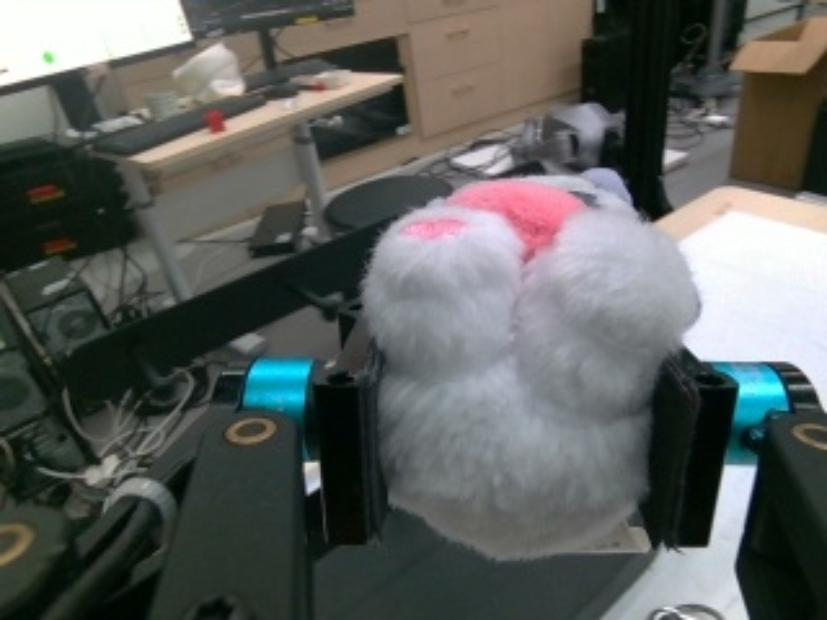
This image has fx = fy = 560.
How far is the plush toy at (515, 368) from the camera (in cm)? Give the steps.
Actual size ≈ 4.2 cm
Edges: (380, 384), (675, 350)
Apparent size = sqrt((675 - 380)^2 + (384 - 350)^2) = 297 px
Depth = focal length * actual size / apparent size = 560 * 4.2 / 297 = 7.9 cm
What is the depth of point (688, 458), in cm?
7.8
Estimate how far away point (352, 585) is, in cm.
32.0
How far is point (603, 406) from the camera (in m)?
0.075
